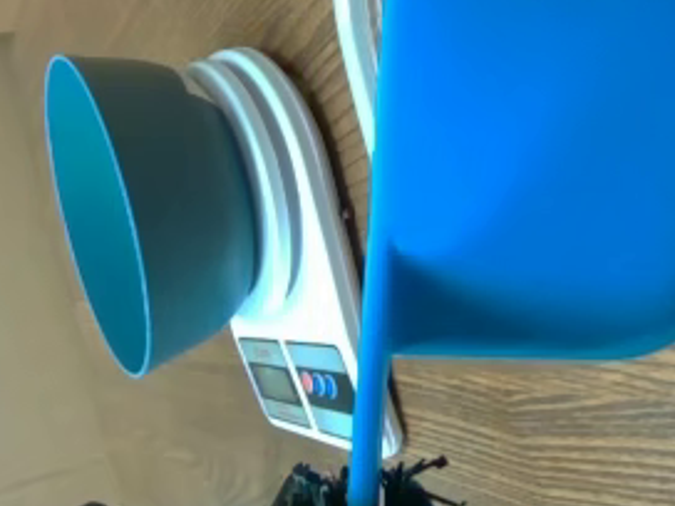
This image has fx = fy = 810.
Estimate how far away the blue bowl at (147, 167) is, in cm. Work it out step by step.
Real size ≈ 13.7 cm
Opposite edges: (118, 61), (193, 347)
Size in pixels = √((193 − 118)² + (347 − 61)²) = 296 px
Depth = focal length × real size ÷ size in pixels = 810 × 13.7 ÷ 296 = 37.5 cm
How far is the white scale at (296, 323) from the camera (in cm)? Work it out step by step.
Real size ≈ 21.3 cm
Opposite edges: (247, 51), (319, 439)
Size in pixels = √((319 − 247)² + (439 − 51)²) = 395 px
Depth = focal length × real size ÷ size in pixels = 810 × 21.3 ÷ 395 = 43.7 cm
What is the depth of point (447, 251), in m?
0.085
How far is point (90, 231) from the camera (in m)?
0.478
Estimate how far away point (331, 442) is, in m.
0.439
